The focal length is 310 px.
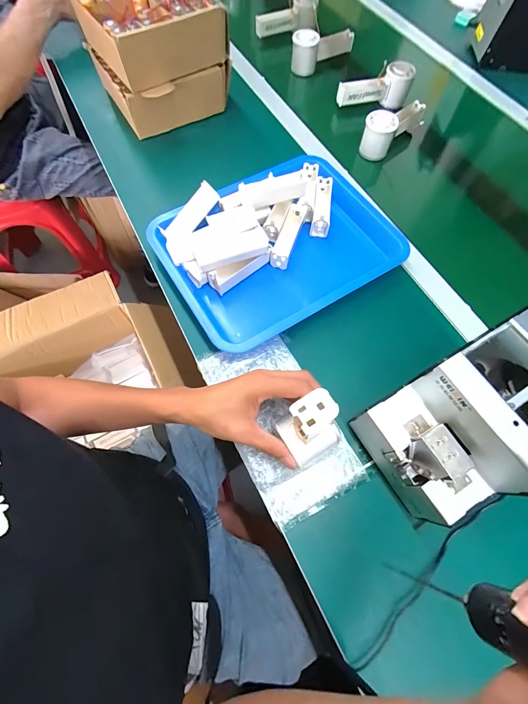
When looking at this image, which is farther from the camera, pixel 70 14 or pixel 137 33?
pixel 70 14

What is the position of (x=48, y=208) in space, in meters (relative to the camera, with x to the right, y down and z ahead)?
(-0.694, -0.463, 0.995)

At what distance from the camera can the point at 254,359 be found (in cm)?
41.8

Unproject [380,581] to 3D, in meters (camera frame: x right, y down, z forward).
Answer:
(0.125, 0.246, 0.330)

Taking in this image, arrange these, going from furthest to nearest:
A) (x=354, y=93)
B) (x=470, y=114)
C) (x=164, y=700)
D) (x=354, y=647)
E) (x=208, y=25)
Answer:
(x=470, y=114) → (x=354, y=93) → (x=208, y=25) → (x=354, y=647) → (x=164, y=700)

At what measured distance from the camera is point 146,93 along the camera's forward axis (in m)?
0.518

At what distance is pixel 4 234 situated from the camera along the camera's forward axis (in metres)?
1.020

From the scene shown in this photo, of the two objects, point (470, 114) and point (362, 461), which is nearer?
point (362, 461)

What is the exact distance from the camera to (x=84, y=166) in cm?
88.8

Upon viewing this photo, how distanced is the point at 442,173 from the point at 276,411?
3.517ft

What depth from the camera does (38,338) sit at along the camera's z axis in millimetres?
786

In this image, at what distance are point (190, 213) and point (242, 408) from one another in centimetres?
31.4

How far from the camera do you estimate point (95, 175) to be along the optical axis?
90.1 centimetres

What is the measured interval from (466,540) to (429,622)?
3.56 inches

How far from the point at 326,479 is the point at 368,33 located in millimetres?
1288

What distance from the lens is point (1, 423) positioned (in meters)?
0.224

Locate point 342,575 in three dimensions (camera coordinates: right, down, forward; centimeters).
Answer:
(8.6, 24.4, 33.6)

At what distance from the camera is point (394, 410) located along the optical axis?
318 millimetres

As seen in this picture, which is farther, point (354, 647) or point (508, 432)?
point (354, 647)

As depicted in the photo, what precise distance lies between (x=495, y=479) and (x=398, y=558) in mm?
136

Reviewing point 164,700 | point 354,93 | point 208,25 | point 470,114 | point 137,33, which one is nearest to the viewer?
point 164,700

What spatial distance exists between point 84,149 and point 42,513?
3.296 ft

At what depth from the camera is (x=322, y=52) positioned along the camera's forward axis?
691 millimetres
